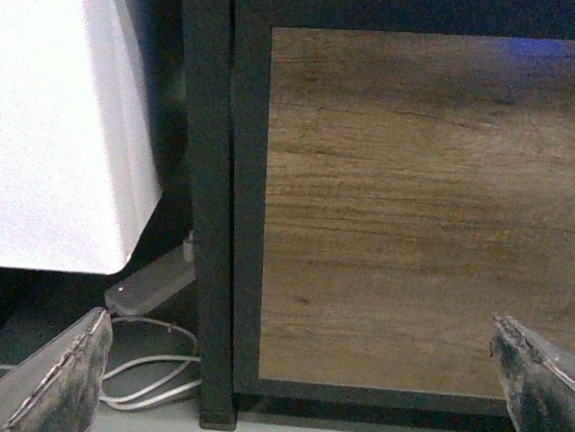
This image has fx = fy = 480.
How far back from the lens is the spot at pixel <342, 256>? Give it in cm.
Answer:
47.2 cm.
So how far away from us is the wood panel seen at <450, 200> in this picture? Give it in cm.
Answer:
43.3 cm.
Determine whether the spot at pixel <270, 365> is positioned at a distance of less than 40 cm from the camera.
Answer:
Nope.
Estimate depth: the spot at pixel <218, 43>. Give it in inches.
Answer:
14.5 in.
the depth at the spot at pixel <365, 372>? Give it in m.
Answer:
0.564 m.
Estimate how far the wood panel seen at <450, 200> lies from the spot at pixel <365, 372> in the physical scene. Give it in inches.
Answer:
9.6 in.
